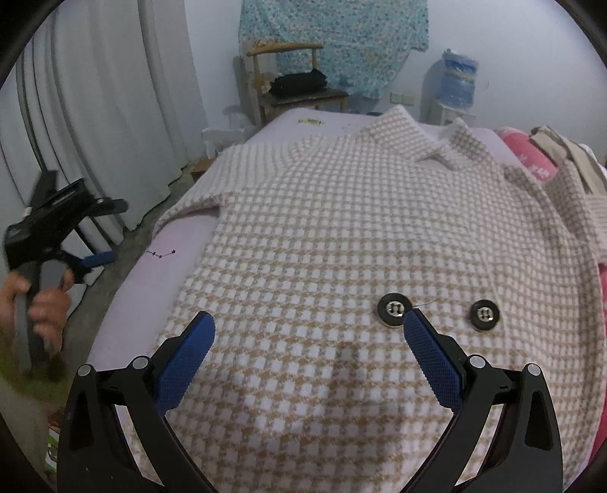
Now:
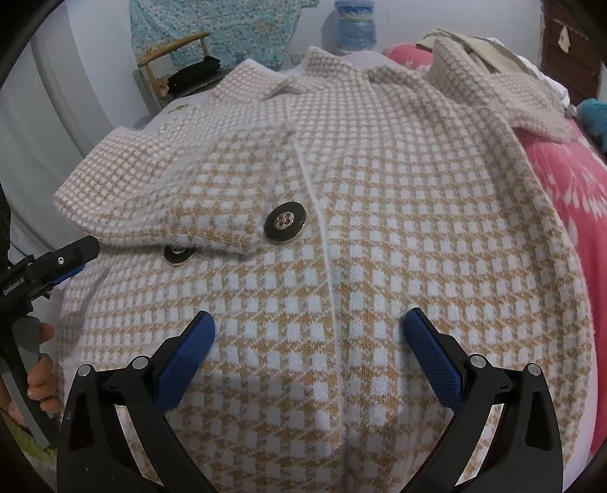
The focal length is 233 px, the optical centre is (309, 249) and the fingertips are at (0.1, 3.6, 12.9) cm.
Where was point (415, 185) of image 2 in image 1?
[540, 300]
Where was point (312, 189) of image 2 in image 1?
[494, 290]
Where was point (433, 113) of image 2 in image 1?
[554, 237]
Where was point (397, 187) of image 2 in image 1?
[532, 299]
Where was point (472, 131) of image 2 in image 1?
[575, 263]
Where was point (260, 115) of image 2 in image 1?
[429, 183]
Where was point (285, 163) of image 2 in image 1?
[473, 257]
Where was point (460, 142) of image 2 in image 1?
[567, 270]
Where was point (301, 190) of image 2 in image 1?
[490, 289]
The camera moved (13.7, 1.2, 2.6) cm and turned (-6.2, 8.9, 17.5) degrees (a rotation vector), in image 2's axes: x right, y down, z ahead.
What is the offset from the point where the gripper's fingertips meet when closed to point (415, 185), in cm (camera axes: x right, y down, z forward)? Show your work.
Match in image 1: (540, 300)
Lens distortion: too large to triangulate
Depth by eye ≈ 15.2 cm
Right of the camera ≈ 7.7 cm
Down from the camera ≈ -4.6 cm
Offset = (right, down, depth) - fingertips = (7.7, -4.6, 15.2) - (0.1, 3.6, 12.9) = (7.6, -8.2, 2.3) cm
Would the fingertips close on that exact spot? no
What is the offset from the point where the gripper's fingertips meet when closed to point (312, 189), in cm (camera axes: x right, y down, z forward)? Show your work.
Match in image 1: (494, 290)
Lens distortion: too large to triangulate
Depth by eye ≈ 15.1 cm
Right of the camera = (x - centre x) * depth / focal length = (312 - 309) * 15.1 / 233 = 0.2 cm
Down from the camera = (y - centre y) * depth / focal length = (189 - 249) * 15.1 / 233 = -3.9 cm
Offset = (right, down, depth) - fingertips = (0.2, -3.9, 15.1) - (0.1, 3.6, 12.9) = (0.1, -7.5, 2.2) cm
Would the fingertips close on that exact spot? no
